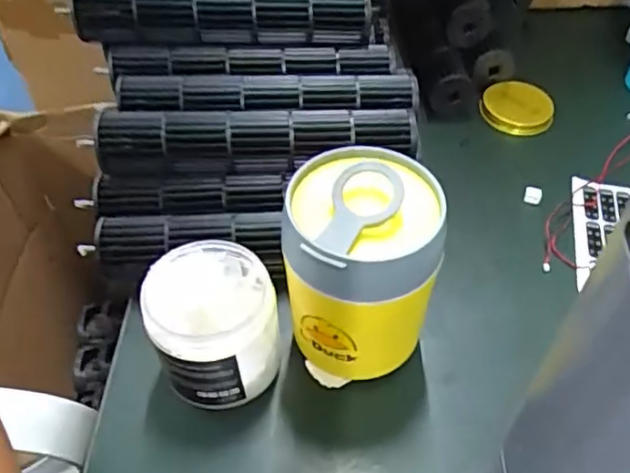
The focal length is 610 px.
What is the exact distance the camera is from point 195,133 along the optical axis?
464 millimetres

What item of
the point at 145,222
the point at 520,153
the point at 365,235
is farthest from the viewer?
the point at 520,153

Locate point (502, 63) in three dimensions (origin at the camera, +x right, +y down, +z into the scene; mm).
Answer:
(192, -177, 611)

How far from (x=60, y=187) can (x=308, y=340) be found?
0.771 m

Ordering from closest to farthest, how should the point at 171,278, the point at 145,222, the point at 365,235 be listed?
the point at 365,235
the point at 171,278
the point at 145,222

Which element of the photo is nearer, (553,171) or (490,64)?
(553,171)

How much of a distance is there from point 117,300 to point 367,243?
2.939ft

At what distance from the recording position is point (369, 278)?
0.317 meters

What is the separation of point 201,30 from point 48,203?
2.149 ft

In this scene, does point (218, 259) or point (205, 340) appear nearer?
point (205, 340)

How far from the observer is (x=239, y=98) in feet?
1.602

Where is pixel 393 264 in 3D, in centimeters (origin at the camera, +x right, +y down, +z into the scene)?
(4.1, 1.5, 31.1)

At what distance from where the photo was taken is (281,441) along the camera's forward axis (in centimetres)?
38.2

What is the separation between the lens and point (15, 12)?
3.943ft

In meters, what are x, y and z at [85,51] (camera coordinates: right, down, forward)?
(-0.388, -0.316, 1.126)

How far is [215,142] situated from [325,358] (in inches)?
7.11

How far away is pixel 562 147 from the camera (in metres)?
0.558

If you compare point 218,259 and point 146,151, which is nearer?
point 218,259

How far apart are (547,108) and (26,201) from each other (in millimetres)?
838

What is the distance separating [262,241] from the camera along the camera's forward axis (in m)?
0.454

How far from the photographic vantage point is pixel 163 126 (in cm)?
46.1

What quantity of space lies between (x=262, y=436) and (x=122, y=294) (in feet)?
2.670

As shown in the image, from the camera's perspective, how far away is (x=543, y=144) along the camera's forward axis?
0.576 metres
